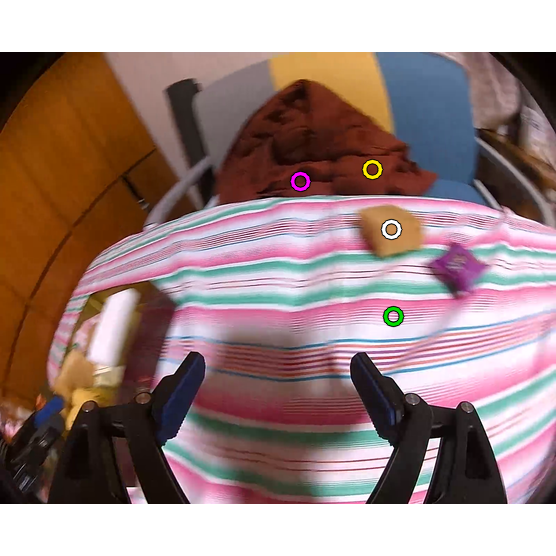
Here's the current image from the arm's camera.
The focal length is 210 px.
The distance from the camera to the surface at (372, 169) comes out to 15.2 inches.
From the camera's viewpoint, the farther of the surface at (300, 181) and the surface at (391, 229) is the surface at (300, 181).
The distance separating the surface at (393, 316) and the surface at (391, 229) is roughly 3.4 inches.
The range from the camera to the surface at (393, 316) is 6.8 inches.
